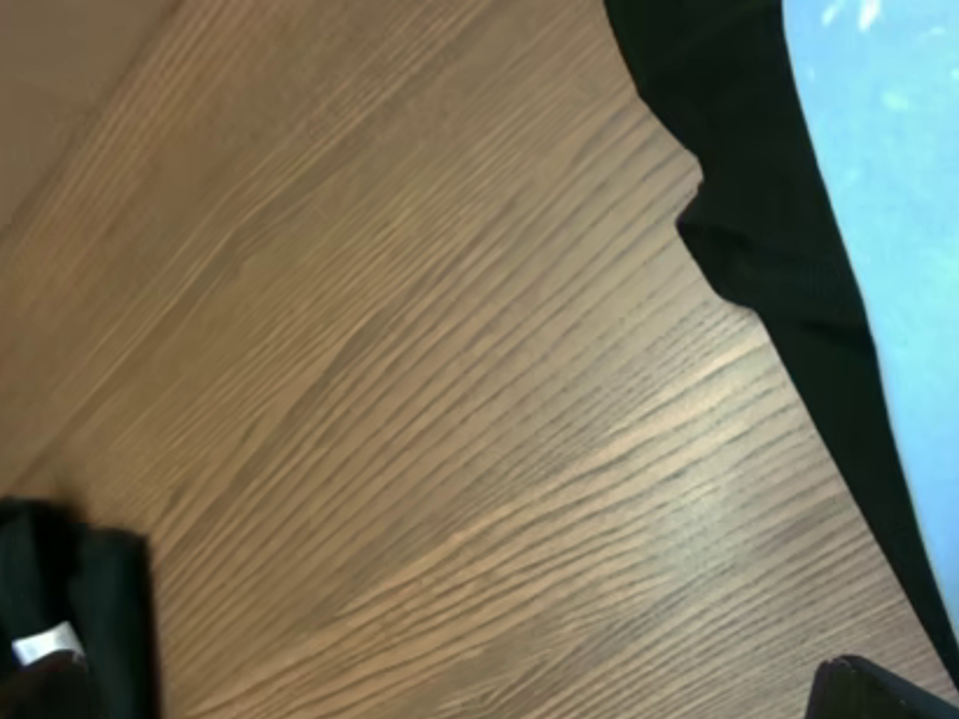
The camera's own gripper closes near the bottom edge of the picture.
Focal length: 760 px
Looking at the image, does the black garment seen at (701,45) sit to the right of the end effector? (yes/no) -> yes
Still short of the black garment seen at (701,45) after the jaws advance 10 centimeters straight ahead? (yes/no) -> yes
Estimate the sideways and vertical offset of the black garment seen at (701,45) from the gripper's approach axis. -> right by 10.0 centimeters and up by 8.2 centimeters
